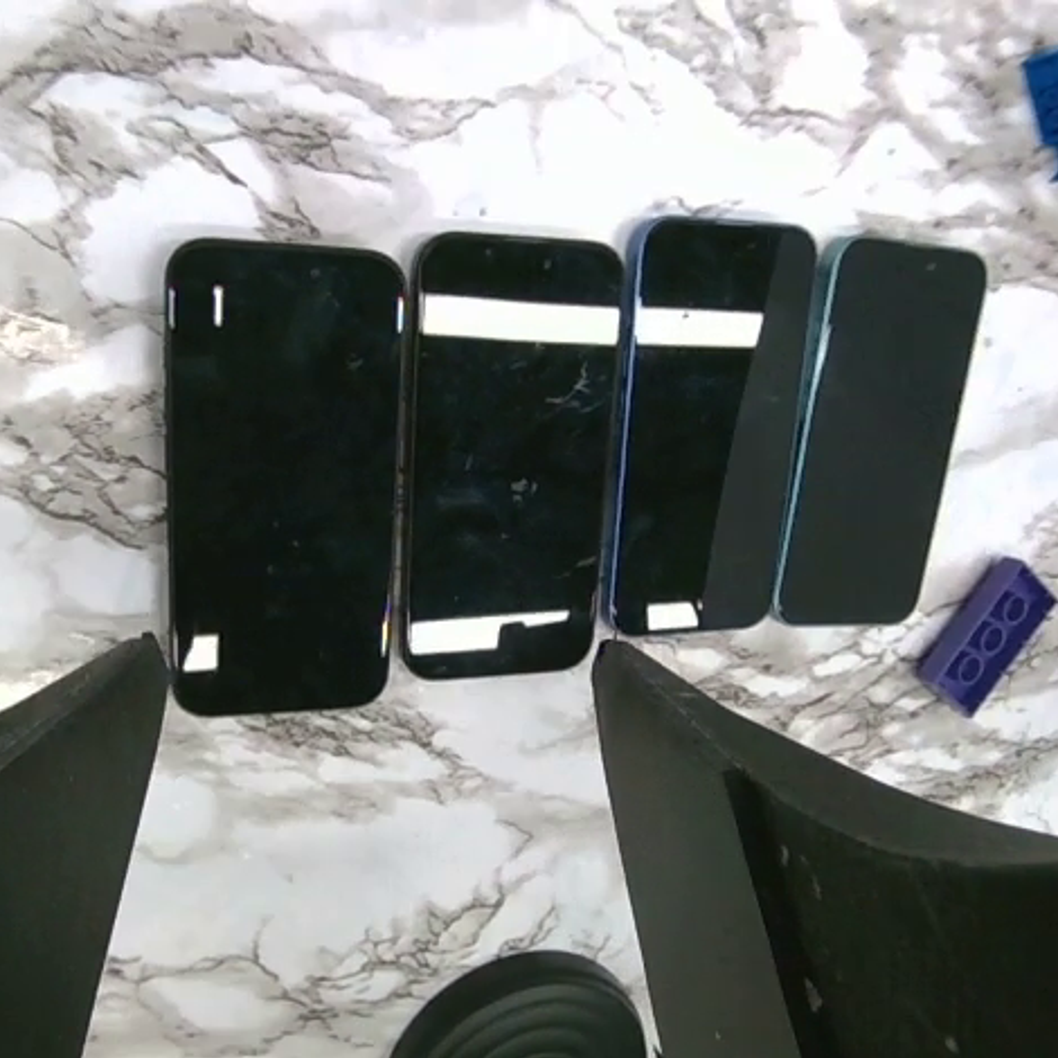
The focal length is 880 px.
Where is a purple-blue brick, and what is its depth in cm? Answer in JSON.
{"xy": [1011, 602], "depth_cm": 37.4}
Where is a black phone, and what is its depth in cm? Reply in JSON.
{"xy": [901, 305], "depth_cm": 32.2}
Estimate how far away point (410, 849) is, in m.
0.325
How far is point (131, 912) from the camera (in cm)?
29.8
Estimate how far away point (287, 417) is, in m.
0.269
